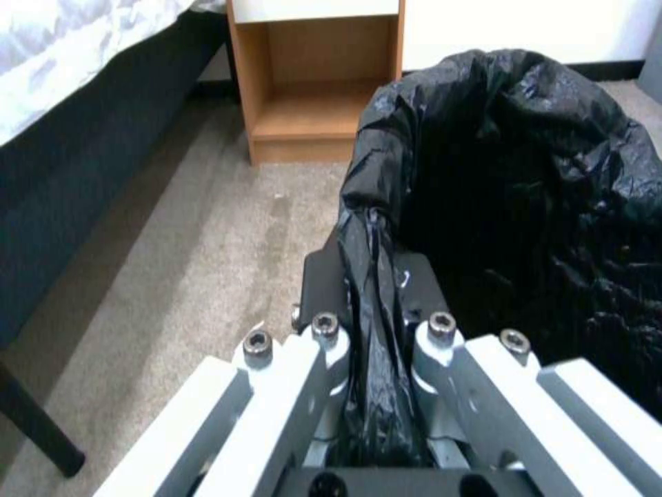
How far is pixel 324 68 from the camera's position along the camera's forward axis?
43.27 inches

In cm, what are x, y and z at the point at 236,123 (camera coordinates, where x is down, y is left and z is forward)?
(-30.6, 30.2, 111.3)

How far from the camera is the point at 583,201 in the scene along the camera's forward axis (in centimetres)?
17.6

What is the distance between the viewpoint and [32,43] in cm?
34.5

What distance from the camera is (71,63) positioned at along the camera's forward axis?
397 mm

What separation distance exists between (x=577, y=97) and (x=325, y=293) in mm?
149

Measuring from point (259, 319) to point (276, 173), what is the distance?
0.390 meters

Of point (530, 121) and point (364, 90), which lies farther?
point (364, 90)

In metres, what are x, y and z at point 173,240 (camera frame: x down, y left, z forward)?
(-0.013, 0.354, 0.771)

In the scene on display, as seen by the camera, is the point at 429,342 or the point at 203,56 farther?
the point at 203,56

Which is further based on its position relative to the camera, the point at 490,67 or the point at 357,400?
the point at 490,67

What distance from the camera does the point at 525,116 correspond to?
16.3cm

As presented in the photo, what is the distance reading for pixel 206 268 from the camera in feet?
2.324

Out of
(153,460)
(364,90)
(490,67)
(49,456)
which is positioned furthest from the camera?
(364,90)

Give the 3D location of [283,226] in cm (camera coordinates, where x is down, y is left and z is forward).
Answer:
(-3.7, 10.4, 78.1)

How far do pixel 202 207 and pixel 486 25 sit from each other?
0.991 meters

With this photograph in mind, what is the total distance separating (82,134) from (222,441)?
508 mm

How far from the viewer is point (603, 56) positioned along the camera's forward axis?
111.7cm

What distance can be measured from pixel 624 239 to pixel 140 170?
3.499 ft

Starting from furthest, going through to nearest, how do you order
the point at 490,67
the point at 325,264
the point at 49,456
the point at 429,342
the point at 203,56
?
the point at 203,56
the point at 49,456
the point at 490,67
the point at 325,264
the point at 429,342

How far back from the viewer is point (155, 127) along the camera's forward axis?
0.639m

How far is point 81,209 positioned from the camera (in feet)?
1.505

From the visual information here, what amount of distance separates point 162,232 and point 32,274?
407 millimetres
